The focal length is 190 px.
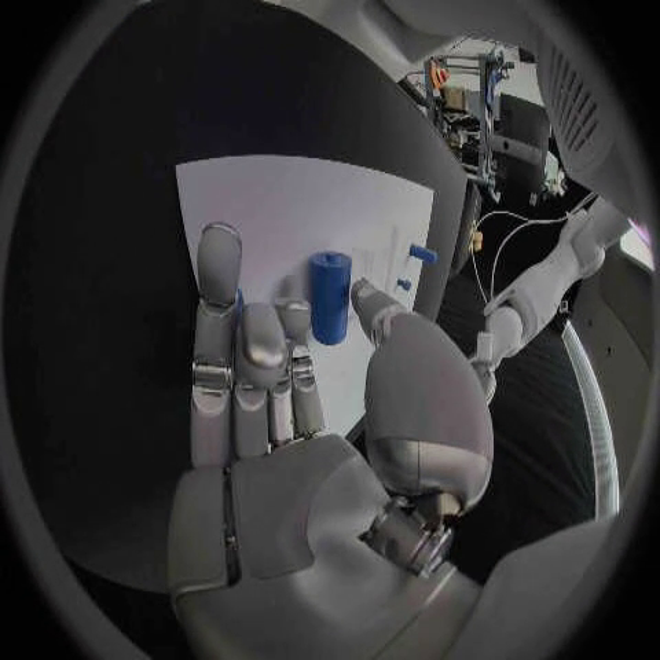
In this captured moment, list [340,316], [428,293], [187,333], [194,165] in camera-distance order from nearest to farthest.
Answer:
1. [194,165]
2. [187,333]
3. [340,316]
4. [428,293]

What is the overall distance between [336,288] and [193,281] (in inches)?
3.84

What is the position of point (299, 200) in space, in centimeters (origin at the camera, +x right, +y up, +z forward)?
(-1.8, 7.5, 12.1)

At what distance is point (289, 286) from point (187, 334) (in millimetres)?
80

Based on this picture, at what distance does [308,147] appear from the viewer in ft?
0.360

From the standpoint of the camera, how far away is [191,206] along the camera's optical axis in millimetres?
77

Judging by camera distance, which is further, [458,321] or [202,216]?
[458,321]

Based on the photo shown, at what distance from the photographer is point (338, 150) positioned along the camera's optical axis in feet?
0.416

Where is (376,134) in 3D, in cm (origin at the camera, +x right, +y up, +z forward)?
(5.3, 16.0, 14.5)

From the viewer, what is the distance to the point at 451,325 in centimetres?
149.0

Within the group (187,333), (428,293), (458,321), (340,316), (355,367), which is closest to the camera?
(187,333)

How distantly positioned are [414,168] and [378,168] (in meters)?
0.099

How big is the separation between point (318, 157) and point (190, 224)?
9.8cm

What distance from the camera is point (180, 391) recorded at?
0.358ft

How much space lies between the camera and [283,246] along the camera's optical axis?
0.127 metres

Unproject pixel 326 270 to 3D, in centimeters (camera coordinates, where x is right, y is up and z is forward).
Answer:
(0.2, 3.4, 12.8)

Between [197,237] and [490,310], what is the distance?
0.523 metres

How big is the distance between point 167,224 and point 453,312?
2107 millimetres

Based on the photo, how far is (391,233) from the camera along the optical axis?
0.703ft

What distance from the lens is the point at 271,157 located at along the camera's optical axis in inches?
3.81

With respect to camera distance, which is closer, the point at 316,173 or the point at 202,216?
the point at 202,216

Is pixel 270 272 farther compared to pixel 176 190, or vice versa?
pixel 270 272

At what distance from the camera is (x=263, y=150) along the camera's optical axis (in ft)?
0.300
